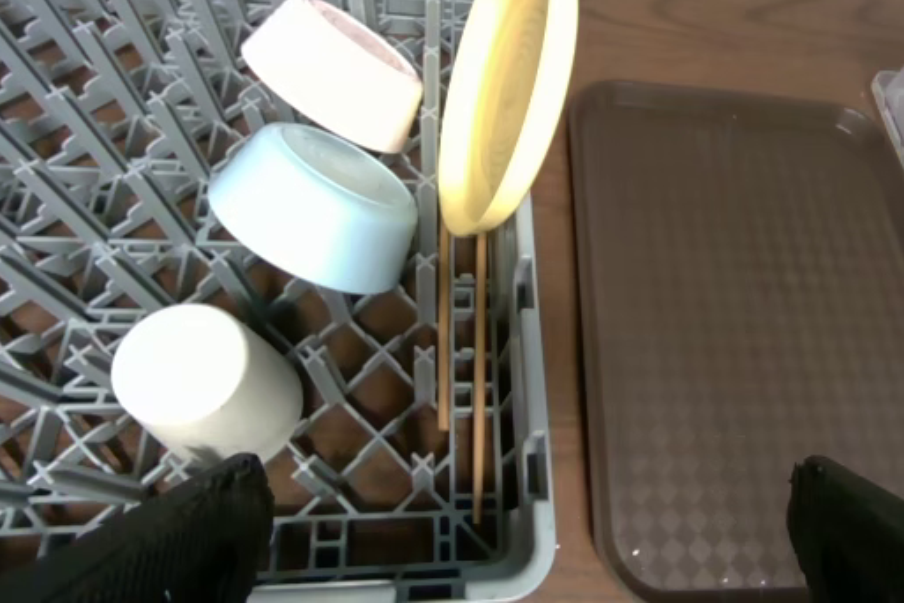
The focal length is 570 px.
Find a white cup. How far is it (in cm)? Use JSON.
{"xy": [205, 383], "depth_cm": 25.5}
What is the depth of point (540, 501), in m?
0.259
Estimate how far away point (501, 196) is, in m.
0.304
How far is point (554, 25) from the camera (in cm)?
26.8
